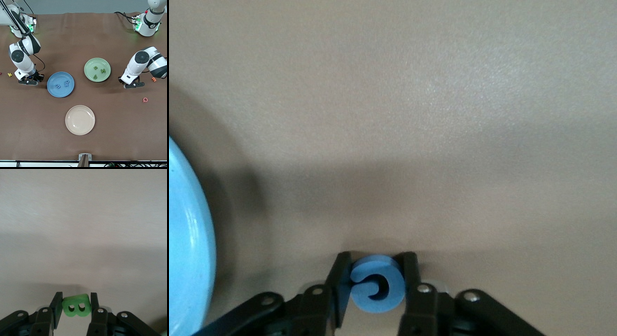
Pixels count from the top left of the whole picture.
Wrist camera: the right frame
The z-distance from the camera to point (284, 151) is 5.9 inches.
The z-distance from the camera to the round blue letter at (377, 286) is 5.9 inches.
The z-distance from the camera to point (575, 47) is 5.6 inches.
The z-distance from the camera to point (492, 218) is 6.0 inches.
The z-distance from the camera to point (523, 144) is 5.8 inches.
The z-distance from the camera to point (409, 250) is 6.1 inches.
